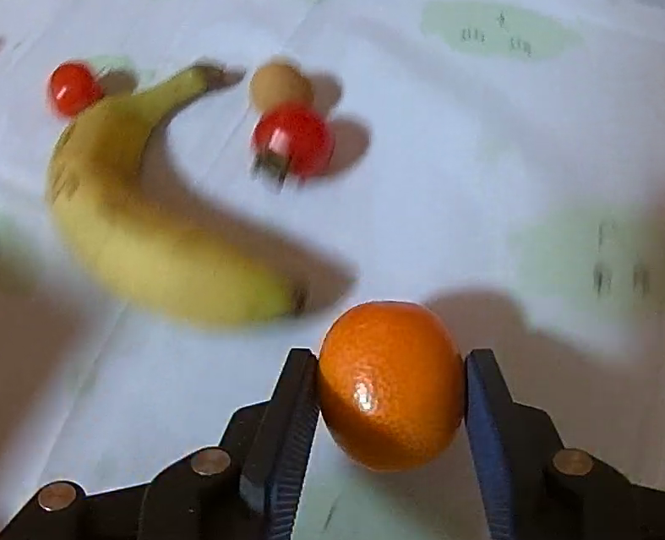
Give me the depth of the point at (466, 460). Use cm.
About 13.1 cm.
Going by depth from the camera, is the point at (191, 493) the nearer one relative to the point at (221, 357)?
Yes.
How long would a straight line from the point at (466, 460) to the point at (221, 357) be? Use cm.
About 7.7 cm.
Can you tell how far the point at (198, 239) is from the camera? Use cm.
About 14.4 cm.
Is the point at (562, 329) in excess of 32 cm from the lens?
No.
